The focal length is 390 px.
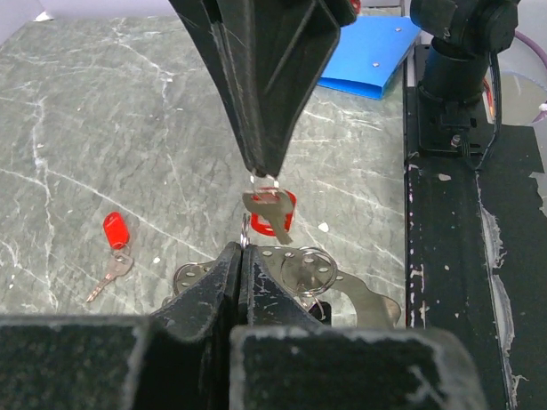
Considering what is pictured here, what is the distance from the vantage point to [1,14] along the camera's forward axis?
2.264 ft

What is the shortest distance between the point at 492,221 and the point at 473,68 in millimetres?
160

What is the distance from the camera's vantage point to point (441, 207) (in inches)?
14.15

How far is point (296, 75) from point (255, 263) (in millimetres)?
101

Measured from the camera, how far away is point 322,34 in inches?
7.19

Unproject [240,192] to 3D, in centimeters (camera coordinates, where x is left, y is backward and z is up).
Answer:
(3.5, -40.0, 1.3)

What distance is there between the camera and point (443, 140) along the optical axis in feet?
1.312

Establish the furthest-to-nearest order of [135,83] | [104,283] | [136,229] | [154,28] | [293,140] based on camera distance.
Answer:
1. [154,28]
2. [135,83]
3. [293,140]
4. [136,229]
5. [104,283]

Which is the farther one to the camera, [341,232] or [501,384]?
[341,232]

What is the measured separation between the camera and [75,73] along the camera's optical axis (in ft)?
1.943

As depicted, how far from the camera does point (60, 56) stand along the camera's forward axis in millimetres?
631

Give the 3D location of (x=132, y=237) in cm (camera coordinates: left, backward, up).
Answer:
(14.2, -37.9, -3.3)

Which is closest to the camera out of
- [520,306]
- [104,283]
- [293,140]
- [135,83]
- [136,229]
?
[520,306]

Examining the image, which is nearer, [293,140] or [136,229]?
[136,229]

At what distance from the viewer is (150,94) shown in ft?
1.741

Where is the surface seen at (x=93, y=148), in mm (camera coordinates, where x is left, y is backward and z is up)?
(226, -473, 72)

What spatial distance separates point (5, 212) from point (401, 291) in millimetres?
425

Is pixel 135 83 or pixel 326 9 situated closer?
pixel 326 9

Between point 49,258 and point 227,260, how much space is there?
33.2cm

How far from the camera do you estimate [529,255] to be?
31.8 cm

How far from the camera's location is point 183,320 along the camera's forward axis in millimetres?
76

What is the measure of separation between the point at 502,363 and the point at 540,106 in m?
0.294

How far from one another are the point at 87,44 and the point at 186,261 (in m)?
0.504
